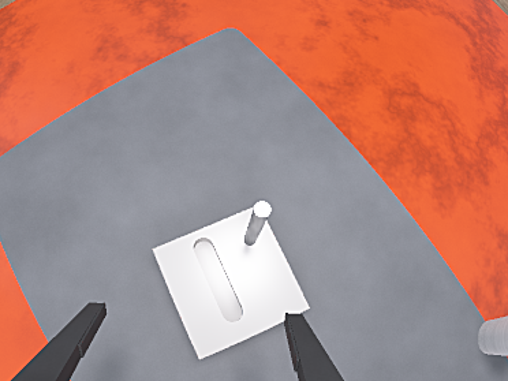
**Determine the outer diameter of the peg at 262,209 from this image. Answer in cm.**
0.8

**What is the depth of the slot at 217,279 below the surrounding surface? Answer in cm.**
0.9

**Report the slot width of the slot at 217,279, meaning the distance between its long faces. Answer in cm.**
1.2

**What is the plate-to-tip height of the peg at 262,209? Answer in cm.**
5.5

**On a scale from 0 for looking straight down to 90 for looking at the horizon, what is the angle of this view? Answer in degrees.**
23

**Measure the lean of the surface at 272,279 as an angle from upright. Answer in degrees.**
90

